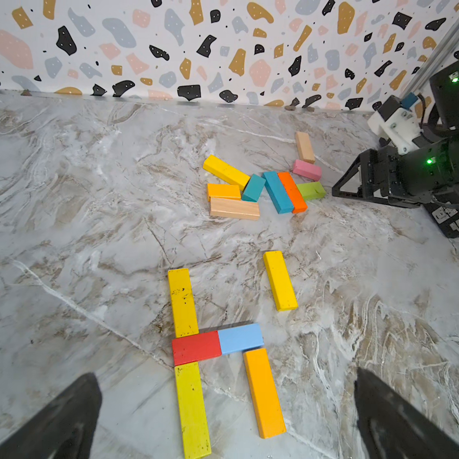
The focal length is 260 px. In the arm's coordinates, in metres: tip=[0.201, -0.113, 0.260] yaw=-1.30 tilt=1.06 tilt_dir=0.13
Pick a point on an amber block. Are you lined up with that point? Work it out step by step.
Amber block: at (264, 391)
Spot straight below the gripper: (174, 407)
Gap right in the image ≈ 0.107 m
Gap up in the image ≈ 0.016 m
Image right, in the arm's axes = (cos(yaw), sin(yaw)) = (cos(-1.30), sin(-1.30)) = (0.267, -0.964)
Image up, in the arm's axes = (-sin(yaw), cos(yaw)) = (0.964, 0.267)
Move = gap right × image right + gap up × image up = 0.107 × (0.267, -0.964) + 0.016 × (0.964, 0.267) = (0.044, -0.099) m
Target = tip + move = (0.201, -0.113) + (0.044, -0.099) = (0.245, -0.212) m
Distance to move = √(0.044² + (-0.099)²) = 0.108 m
Lined up (within 0.02 m)? 0.108 ≥ 0.02, so no
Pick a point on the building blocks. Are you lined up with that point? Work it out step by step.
Building blocks: at (191, 409)
Spot straight below the gripper: (174, 407)
Gap right in the image ≈ 0.018 m
Gap up in the image ≈ -0.001 m
Image right, in the arm's axes = (cos(yaw), sin(yaw)) = (cos(-1.30), sin(-1.30)) = (0.267, -0.964)
Image up, in the arm's axes = (-sin(yaw), cos(yaw)) = (0.964, 0.267)
Move = gap right × image right + gap up × image up = 0.018 × (0.267, -0.964) + (-0.001) × (0.964, 0.267) = (0.004, -0.018) m
Target = tip + move = (0.201, -0.113) + (0.004, -0.018) = (0.205, -0.131) m
Distance to move = √(0.004² + (-0.018)²) = 0.018 m
Lined up (within 0.02 m)? 0.018 < 0.02, so yes
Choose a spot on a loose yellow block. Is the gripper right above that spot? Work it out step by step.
Loose yellow block: at (280, 280)
Spot straight below the gripper: (174, 407)
Gap right in the image ≈ 0.145 m
Gap up in the image ≈ 0.159 m
Image right, in the arm's axes = (cos(yaw), sin(yaw)) = (cos(-1.30), sin(-1.30)) = (0.267, -0.964)
Image up, in the arm's axes = (-sin(yaw), cos(yaw)) = (0.964, 0.267)
Move = gap right × image right + gap up × image up = 0.145 × (0.267, -0.964) + 0.159 × (0.964, 0.267) = (0.192, -0.097) m
Target = tip + move = (0.201, -0.113) + (0.192, -0.097) = (0.393, -0.210) m
Distance to move = √(0.192² + (-0.097)²) = 0.215 m
Lined up (within 0.02 m)? 0.215 ≥ 0.02, so no
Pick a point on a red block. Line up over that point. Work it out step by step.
Red block: at (196, 348)
Spot straight below the gripper: (174, 407)
Gap right in the image ≈ 0.021 m
Gap up in the image ≈ 0.060 m
Image right, in the arm's axes = (cos(yaw), sin(yaw)) = (cos(-1.30), sin(-1.30)) = (0.267, -0.964)
Image up, in the arm's axes = (-sin(yaw), cos(yaw)) = (0.964, 0.267)
Move = gap right × image right + gap up × image up = 0.021 × (0.267, -0.964) + 0.060 × (0.964, 0.267) = (0.063, -0.004) m
Target = tip + move = (0.201, -0.113) + (0.063, -0.004) = (0.264, -0.117) m
Distance to move = √(0.063² + (-0.004)²) = 0.063 m
Lined up before moving (within 0.02 m)? 0.063 ≥ 0.02, so no
